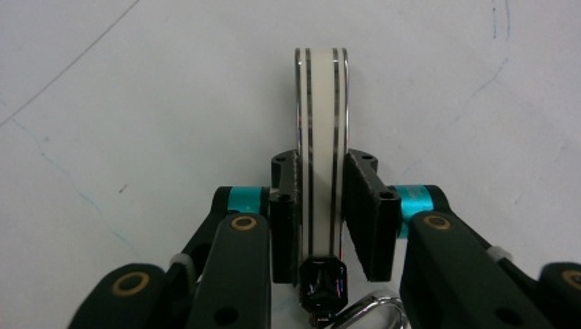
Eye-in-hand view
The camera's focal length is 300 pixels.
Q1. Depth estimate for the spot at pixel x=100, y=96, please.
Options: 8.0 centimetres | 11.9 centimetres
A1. 11.9 centimetres

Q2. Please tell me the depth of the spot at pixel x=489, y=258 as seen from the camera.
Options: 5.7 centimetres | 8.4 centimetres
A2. 5.7 centimetres

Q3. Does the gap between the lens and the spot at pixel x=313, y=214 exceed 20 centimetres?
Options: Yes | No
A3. No

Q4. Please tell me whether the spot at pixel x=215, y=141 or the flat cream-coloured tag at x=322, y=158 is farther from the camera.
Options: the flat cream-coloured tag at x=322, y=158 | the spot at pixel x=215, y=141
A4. the spot at pixel x=215, y=141

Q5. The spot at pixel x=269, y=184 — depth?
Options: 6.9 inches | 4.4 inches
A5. 4.4 inches

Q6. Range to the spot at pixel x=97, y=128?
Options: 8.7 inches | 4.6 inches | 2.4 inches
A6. 4.6 inches

